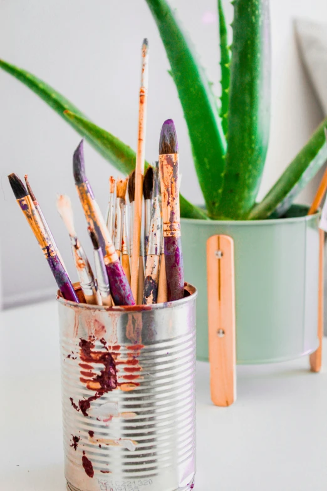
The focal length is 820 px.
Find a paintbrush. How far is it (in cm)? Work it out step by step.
Position in the image: (140, 170)
Endpoints: (134, 296), (146, 39)
Apparent size = √((146 − 134)² + (296 − 39)²) = 257 px
Actual size ≈ 15.0 cm
Distance from the camera = focal length × actual size ÷ apparent size = 820 × 15.0 ÷ 257 = 47.9 cm
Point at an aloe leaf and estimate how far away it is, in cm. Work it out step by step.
Position in the image: (121, 155)
Endpoints: (65, 111), (207, 218)
Apparent size = √((207 − 65)² + (218 − 111)²) = 178 px
Actual size ≈ 13.2 cm
Distance from the camera = focal length × actual size ÷ apparent size = 820 × 13.2 ÷ 178 = 60.8 cm
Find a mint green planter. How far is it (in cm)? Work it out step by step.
Position in the image: (262, 284)
Endpoints: (244, 221), (284, 359)
Apparent size = √((284 − 244)² + (359 − 221)²) = 144 px
Actual size ≈ 10.5 cm
Distance from the camera = focal length × actual size ÷ apparent size = 820 × 10.5 ÷ 144 = 59.8 cm
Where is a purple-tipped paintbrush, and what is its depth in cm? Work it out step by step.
Position in the image: (170, 209)
Endpoints: (168, 119), (174, 300)
Apparent size = √((174 − 168)² + (300 − 119)²) = 181 px
Actual size ≈ 10.1 cm
Distance from the camera = focal length × actual size ÷ apparent size = 820 × 10.1 ÷ 181 = 45.8 cm
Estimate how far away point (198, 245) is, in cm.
60.4
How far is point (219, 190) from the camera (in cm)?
62.6
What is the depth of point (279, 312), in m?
0.60
